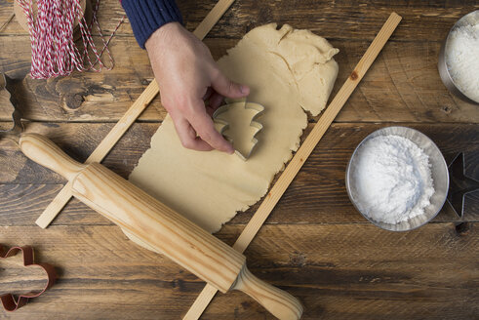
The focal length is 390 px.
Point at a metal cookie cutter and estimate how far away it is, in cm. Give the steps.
Pixel: (227, 124)
Endpoints: (231, 100), (249, 156)
Apparent size = sqrt((249 - 231)**2 + (156 - 100)**2) = 59 px
Physical size ~ 7.2 cm
Depth = focal length * physical size / apparent size = 390 * 7.2 / 59 = 47.6 cm
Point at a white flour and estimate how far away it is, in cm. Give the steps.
Pixel: (392, 179)
Endpoints: (384, 136), (401, 220)
Apparent size = sqrt((401 - 384)**2 + (220 - 136)**2) = 86 px
Physical size ~ 10.1 cm
Depth = focal length * physical size / apparent size = 390 * 10.1 / 86 = 45.8 cm
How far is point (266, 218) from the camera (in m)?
0.478
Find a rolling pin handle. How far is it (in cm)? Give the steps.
Pixel: (49, 155)
Endpoints: (20, 138), (77, 173)
Apparent size = sqrt((77 - 20)**2 + (173 - 138)**2) = 67 px
Physical size ~ 7.7 cm
Depth = focal length * physical size / apparent size = 390 * 7.7 / 67 = 44.8 cm
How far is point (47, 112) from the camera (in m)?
0.485
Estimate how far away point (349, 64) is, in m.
0.499
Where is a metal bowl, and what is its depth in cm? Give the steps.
Pixel: (435, 172)
Endpoints: (348, 164), (448, 188)
Apparent size = sqrt((448 - 348)**2 + (188 - 164)**2) = 103 px
Physical size ~ 12.2 cm
Depth = focal length * physical size / apparent size = 390 * 12.2 / 103 = 46.2 cm
